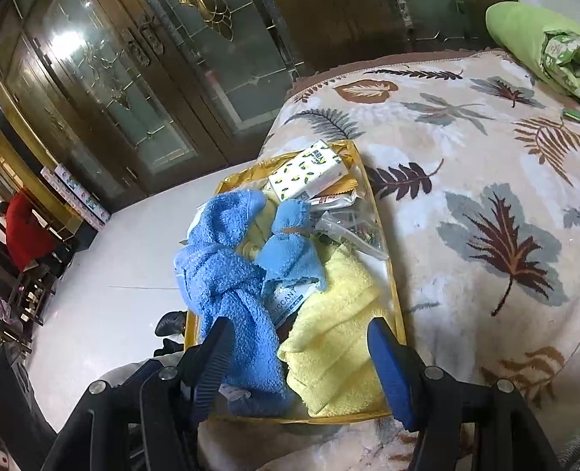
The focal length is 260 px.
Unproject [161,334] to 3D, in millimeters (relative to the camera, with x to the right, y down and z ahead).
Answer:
(-464, 345, 809)

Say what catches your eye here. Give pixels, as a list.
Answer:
- folded green quilt (558, 52)

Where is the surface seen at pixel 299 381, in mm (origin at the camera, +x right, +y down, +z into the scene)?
(5, 91, 146)

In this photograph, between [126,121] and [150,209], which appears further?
[150,209]

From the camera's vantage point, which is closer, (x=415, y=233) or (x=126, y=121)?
(x=415, y=233)

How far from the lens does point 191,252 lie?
20.0 centimetres

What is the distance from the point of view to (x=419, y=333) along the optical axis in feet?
0.563

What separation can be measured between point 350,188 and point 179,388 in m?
0.217

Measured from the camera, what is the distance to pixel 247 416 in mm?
169

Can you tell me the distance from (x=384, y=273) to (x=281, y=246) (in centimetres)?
7.9

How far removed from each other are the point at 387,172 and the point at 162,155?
58.82 inches

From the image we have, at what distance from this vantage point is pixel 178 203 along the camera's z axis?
1.400 metres

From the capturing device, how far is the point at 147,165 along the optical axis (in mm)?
1482

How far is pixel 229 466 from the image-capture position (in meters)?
0.171

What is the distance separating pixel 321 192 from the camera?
253 millimetres

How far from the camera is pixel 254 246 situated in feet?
0.734

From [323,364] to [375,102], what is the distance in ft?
1.414

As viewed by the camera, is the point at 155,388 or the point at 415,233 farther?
the point at 415,233
